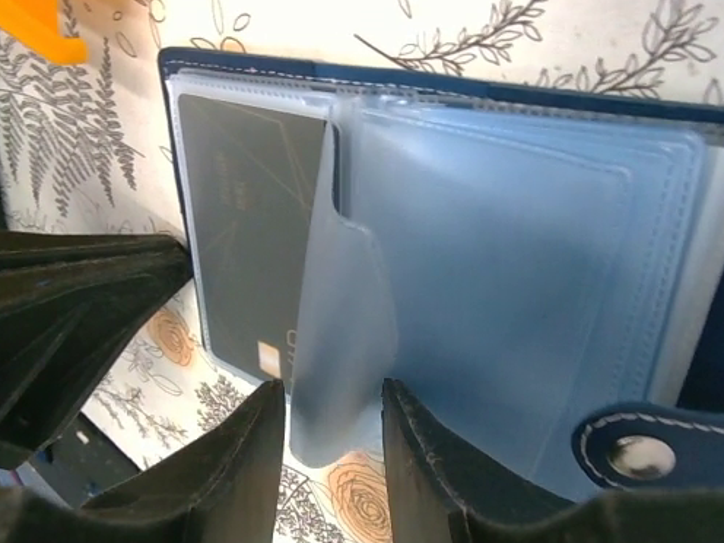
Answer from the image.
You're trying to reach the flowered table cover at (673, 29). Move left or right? right
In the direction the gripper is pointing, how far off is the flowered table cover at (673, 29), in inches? 0.4 in
